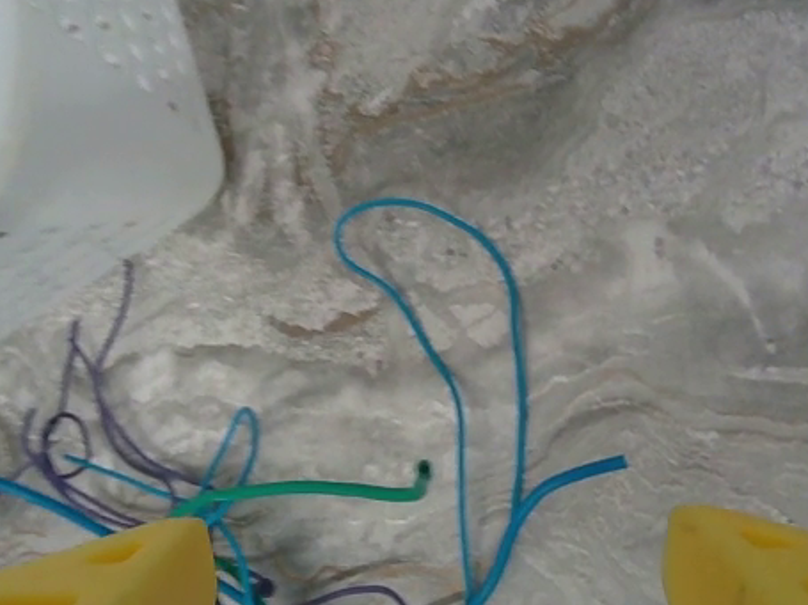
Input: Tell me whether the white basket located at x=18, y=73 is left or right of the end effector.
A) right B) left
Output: B
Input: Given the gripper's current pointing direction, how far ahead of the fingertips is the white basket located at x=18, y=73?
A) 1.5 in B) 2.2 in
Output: B
